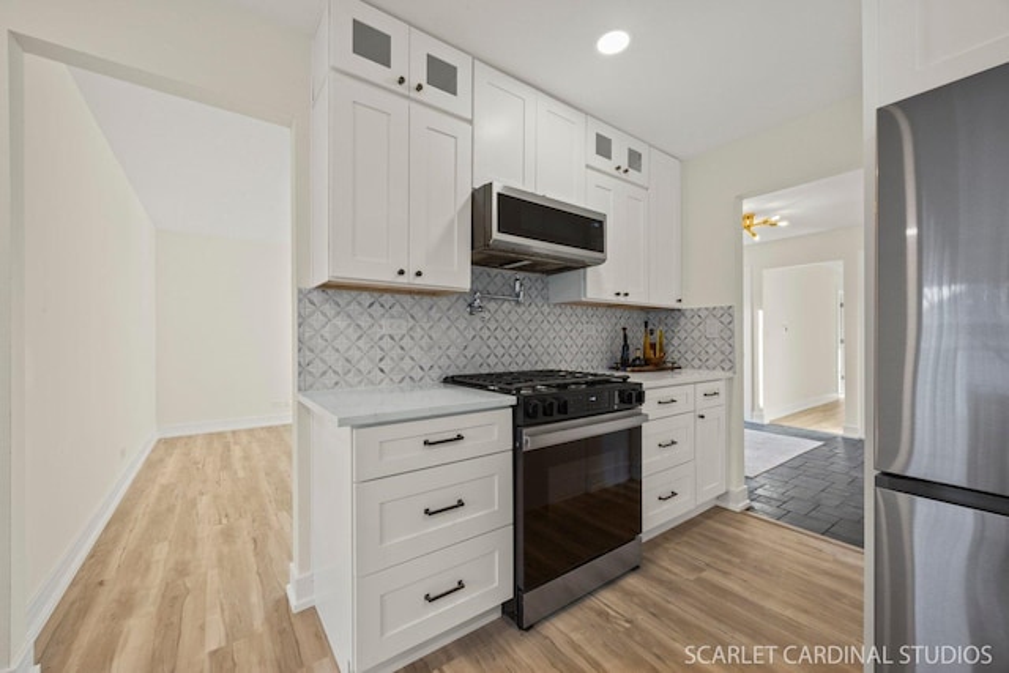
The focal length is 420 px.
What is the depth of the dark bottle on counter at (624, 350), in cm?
320.9
